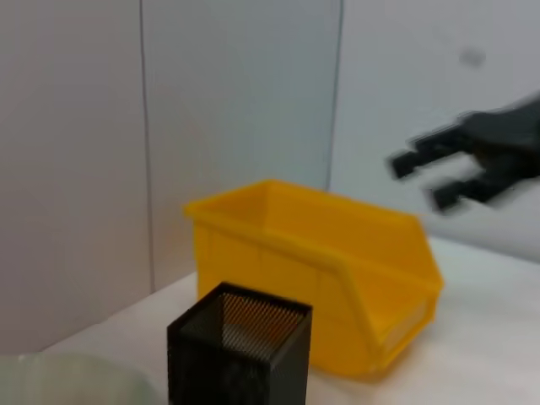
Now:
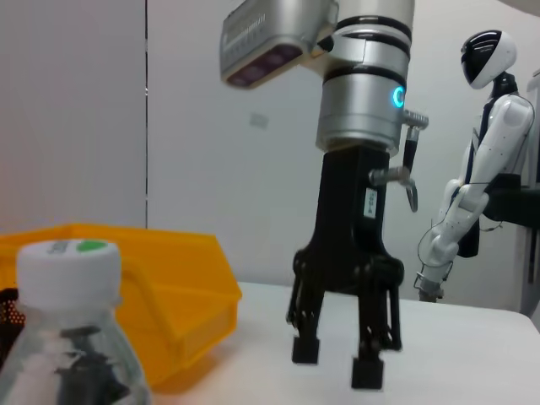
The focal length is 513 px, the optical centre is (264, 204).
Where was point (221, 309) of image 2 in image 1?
[422, 302]
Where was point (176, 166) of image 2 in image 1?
[369, 105]
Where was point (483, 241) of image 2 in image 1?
out of view
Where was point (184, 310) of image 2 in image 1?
[377, 288]
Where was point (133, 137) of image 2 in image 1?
[326, 71]
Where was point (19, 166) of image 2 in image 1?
[214, 96]
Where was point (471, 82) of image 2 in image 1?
out of view
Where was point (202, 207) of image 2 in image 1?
[393, 151]
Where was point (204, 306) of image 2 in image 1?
[400, 289]
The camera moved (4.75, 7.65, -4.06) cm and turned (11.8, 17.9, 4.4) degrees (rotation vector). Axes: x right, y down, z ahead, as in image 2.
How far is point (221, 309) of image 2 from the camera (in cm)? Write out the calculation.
In image 1: (422, 302)
Lens distortion: small
Corrected for the turn = (422, 302) rotated by (-11.8, -17.9, -4.4) degrees = (272, 404)
Parallax in y = 404 - 309 = 95 px
Pixels from centre = 404 - 204 = 200 px
Depth = (focal length * move down - pixels from centre * move ahead) / parallax = (513 * 7.65 - 200 * (-4.06)) / 95 = (3924.45 - (-812)) / 95 = 4736.45 / 95 = 49.9 cm
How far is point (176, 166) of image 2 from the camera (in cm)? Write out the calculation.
In image 1: (369, 105)
Lens distortion: small
Corrected for the turn = (369, 105) rotated by (-11.8, -17.9, -4.4) degrees = (203, 212)
Parallax in y = 212 - 166 = 46 px
Pixels from centre = 212 - 204 = 8 px
Depth = (focal length * move down - pixels from centre * move ahead) / parallax = (513 * 7.65 - 8 * (-4.06)) / 46 = (3924.45 - (-32.48)) / 46 = 3956.93 / 46 = 86.0 cm
